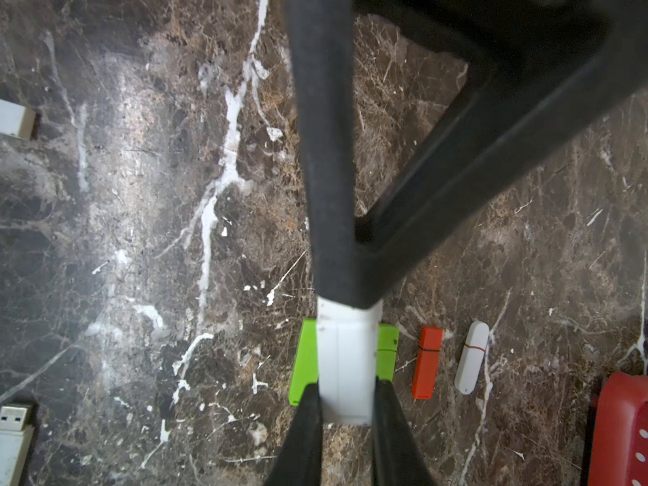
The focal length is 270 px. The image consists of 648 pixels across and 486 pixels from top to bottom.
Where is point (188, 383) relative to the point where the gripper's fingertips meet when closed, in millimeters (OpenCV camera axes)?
(-99, 38, 97)

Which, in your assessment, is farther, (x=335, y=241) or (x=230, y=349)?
(x=230, y=349)

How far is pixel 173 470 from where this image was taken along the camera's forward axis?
0.634ft

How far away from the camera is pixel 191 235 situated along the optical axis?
187 mm

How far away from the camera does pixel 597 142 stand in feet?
0.825

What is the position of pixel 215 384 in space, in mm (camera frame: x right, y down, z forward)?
(-73, 90, 195)

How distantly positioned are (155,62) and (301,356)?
0.656 ft

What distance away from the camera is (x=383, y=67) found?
204 millimetres

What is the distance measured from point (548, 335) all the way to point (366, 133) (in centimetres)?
25.7

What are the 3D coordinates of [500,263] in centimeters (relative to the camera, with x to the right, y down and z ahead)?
(16.3, 1.7, 23.6)

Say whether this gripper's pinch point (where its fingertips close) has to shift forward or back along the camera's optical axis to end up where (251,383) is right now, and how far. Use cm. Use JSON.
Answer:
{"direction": "forward", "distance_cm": 10.5}

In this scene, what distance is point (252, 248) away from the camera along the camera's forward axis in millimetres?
195

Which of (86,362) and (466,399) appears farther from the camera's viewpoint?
(466,399)

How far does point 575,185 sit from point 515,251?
0.312 ft

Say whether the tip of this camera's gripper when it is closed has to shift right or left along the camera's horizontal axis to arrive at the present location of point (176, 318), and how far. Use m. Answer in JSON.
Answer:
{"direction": "left", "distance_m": 0.105}

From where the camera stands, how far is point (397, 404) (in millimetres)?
80

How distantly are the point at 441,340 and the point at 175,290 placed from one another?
0.663 ft

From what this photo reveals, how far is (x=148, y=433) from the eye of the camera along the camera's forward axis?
0.189 m

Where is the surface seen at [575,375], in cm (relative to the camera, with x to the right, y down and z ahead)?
(26.5, 13.0, 26.2)

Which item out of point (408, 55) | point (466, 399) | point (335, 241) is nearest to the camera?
point (335, 241)

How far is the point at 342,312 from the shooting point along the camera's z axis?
0.078m

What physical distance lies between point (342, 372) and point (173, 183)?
0.159 meters

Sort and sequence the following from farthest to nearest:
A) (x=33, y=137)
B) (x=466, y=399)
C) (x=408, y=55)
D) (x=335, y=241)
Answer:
(x=466, y=399) > (x=408, y=55) > (x=33, y=137) > (x=335, y=241)

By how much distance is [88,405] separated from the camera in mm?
182

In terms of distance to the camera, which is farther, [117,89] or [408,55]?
[408,55]

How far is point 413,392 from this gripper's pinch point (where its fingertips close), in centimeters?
15.6

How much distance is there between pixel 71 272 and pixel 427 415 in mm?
274
